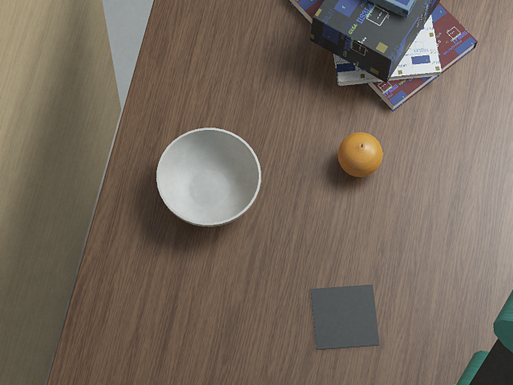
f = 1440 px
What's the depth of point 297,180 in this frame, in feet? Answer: roughly 6.4 ft
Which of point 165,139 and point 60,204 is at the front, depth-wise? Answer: point 165,139
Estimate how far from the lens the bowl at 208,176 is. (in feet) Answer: roughly 6.4 ft
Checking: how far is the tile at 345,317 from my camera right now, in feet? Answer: roughly 6.2 ft
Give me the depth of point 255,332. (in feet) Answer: roughly 6.2 ft
